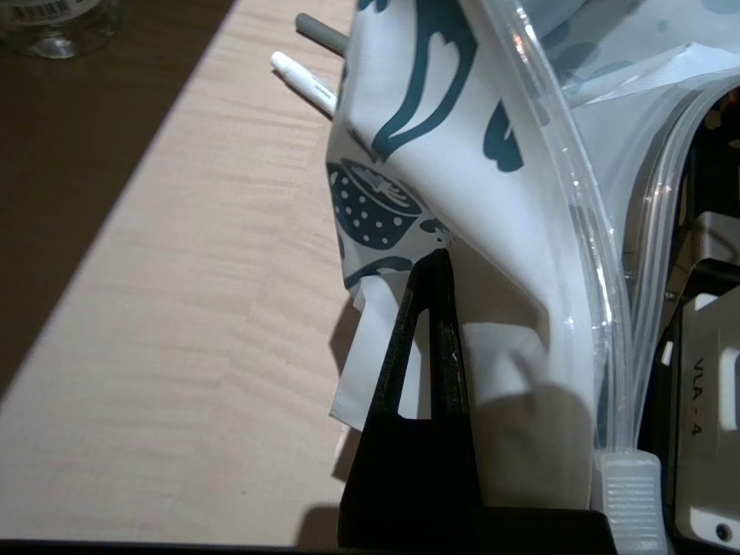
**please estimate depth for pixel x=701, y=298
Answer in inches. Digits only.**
15.9

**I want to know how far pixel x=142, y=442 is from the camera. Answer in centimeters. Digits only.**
20.9

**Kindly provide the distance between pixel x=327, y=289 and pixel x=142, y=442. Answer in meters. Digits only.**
0.100

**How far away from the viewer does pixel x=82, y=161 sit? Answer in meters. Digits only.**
0.264

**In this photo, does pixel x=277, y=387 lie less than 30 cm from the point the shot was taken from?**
yes

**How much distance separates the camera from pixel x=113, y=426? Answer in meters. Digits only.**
0.211

